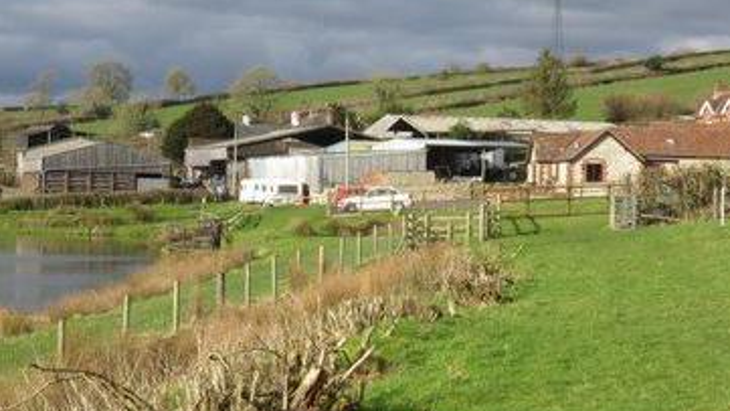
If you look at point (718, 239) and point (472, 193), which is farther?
point (472, 193)

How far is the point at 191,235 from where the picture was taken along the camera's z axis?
6964 centimetres

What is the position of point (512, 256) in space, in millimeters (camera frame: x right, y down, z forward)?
(3915, 1337, 35117)

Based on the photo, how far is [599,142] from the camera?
75.3m

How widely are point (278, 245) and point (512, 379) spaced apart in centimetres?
4028

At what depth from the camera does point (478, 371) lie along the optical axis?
17494mm

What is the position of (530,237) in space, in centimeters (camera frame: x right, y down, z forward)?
(551, 107, 4396)

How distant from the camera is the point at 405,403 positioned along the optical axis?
16138 millimetres

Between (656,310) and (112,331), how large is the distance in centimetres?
1221

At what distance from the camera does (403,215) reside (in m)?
44.9

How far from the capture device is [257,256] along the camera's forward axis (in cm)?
5393

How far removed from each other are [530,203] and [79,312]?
2592 cm

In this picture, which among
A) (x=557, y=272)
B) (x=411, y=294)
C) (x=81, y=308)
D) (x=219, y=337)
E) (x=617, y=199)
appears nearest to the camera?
(x=219, y=337)

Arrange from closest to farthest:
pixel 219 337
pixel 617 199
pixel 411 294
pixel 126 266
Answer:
pixel 219 337
pixel 411 294
pixel 617 199
pixel 126 266

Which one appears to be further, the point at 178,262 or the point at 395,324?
the point at 178,262

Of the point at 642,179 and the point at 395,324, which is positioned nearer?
the point at 395,324

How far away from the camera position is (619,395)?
15.2 meters

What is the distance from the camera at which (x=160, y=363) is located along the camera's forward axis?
2003 centimetres

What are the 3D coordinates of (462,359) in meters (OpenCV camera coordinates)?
(1.35, 2.14, 18.47)

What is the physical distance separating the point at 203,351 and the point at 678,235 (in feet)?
75.7

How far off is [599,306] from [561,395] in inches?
294

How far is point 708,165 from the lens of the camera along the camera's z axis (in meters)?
48.3

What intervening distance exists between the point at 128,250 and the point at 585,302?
55216mm
